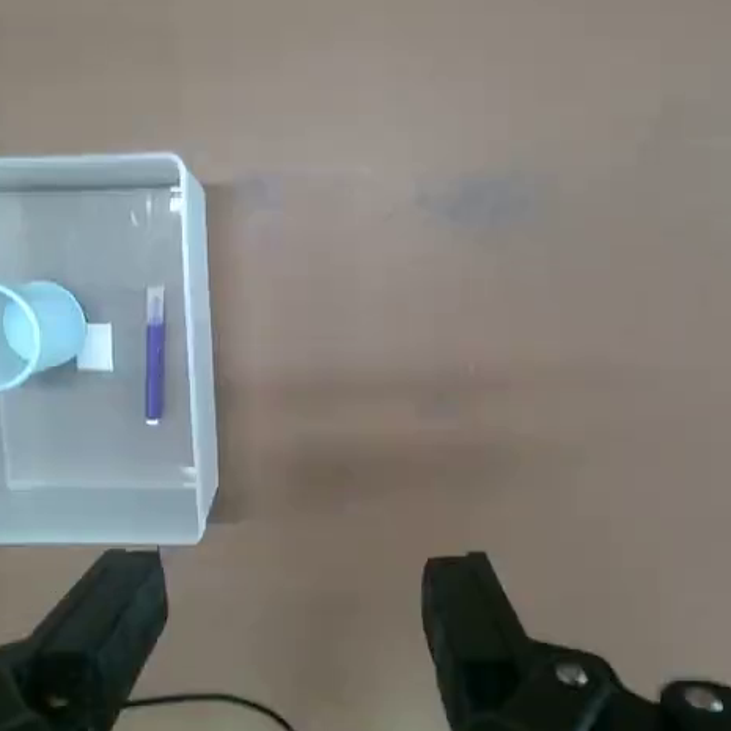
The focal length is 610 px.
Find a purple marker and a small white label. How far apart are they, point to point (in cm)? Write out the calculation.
Purple marker: at (156, 294), depth ≈ 58.0 cm
Small white label: at (98, 351), depth ≈ 59.0 cm
Gap in the image plane ≈ 8.0 cm
Depth gap = 59.0 − 58.0 = 1.0 cm
Straight-line distance = √(gap in the image plane² + depth gap²) = √(8.0² + 1.0²) = 8.1 cm
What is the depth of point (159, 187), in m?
0.562
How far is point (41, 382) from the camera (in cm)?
59.7
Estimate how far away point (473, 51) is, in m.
0.537
